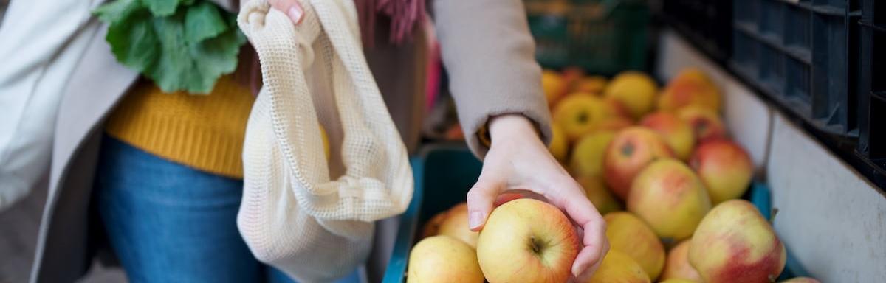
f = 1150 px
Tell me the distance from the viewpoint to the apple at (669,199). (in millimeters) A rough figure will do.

1045

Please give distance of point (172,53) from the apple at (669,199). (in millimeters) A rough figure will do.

457

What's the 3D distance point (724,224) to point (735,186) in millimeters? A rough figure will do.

175

